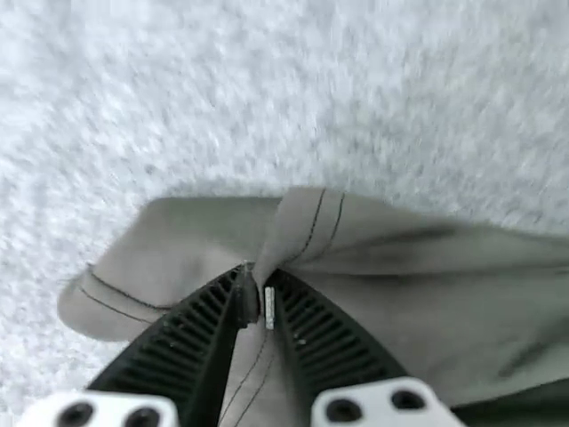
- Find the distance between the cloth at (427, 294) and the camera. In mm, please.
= 163
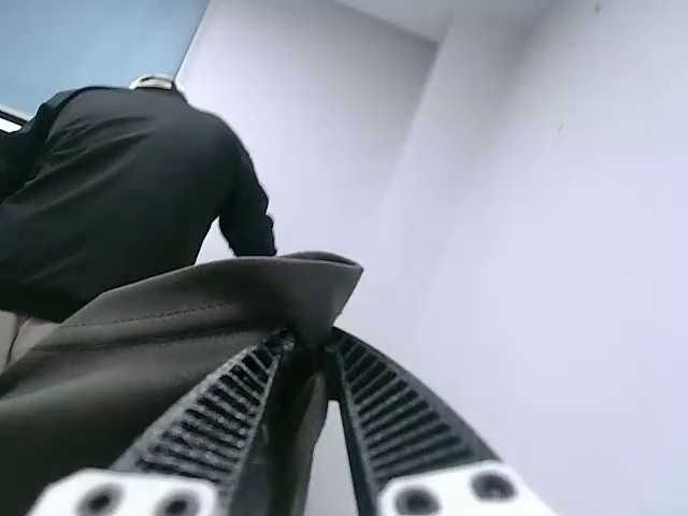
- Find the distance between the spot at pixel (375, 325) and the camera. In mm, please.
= 1361
